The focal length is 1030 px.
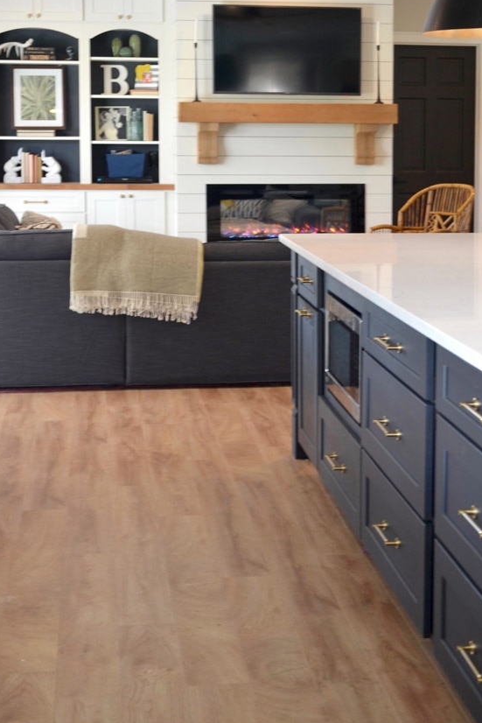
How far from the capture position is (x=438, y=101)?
9315 mm

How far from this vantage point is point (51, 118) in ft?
28.5

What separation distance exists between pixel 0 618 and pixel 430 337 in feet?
4.37

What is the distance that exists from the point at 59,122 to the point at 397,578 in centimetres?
694

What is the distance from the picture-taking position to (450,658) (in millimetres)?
2128

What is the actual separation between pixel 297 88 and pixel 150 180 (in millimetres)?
1484

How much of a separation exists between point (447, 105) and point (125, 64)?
293 cm

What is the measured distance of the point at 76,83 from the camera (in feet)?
28.8

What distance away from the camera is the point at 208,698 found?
7.16 ft

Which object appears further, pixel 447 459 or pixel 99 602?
pixel 99 602

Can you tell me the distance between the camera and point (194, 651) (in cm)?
240

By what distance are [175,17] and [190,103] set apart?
0.70m

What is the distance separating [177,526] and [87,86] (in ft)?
19.9

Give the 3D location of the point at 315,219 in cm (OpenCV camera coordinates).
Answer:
(62, -118, 852)

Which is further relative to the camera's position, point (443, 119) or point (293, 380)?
point (443, 119)

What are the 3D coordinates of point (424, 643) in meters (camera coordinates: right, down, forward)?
(0.43, 0.67, 2.43)

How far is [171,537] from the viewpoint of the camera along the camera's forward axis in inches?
125

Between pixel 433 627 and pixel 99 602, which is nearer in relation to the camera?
pixel 433 627

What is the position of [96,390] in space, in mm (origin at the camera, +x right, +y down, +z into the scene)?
(-731, 148, 5206)

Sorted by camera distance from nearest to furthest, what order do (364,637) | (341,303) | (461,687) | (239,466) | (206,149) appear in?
(461,687), (364,637), (341,303), (239,466), (206,149)

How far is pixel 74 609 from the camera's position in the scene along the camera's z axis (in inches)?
104

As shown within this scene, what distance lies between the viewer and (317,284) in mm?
3433

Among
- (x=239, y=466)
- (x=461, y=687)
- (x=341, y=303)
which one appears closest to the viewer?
(x=461, y=687)
